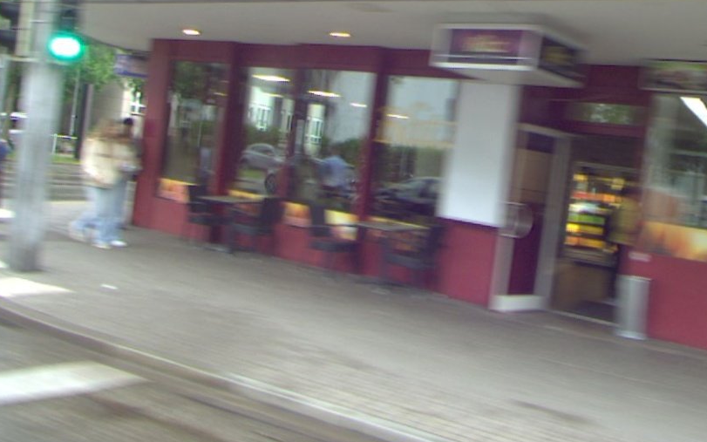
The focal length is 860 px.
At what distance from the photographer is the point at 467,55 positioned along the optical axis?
7.82m

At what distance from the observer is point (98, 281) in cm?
926

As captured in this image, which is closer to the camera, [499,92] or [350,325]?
[350,325]

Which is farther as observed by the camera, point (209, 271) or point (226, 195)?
point (226, 195)

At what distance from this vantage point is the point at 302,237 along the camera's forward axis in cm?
1197

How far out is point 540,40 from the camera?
755cm

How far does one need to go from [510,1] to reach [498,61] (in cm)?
81

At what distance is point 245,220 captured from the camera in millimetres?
12967

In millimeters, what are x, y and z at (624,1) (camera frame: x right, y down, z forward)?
(2083, -1621, 6453)

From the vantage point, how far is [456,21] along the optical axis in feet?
26.3

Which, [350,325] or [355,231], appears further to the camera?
[355,231]

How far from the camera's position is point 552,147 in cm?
1033

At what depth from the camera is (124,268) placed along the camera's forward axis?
10.3 meters

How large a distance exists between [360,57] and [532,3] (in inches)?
178

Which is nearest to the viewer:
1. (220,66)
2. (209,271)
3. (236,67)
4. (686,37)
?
(686,37)

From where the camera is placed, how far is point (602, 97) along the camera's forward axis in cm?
998

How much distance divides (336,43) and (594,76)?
3.42 meters

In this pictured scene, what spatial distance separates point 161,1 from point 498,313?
16.8ft

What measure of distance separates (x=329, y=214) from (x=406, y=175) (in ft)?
54.0

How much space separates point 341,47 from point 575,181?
7.27m

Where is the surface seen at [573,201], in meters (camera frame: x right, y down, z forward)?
(4.41, -0.38, 17.04)

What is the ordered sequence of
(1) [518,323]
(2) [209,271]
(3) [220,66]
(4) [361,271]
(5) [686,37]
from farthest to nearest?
(3) [220,66] > (4) [361,271] > (2) [209,271] > (1) [518,323] > (5) [686,37]

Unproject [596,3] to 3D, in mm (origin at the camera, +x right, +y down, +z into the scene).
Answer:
(1957, -1681, 6755)
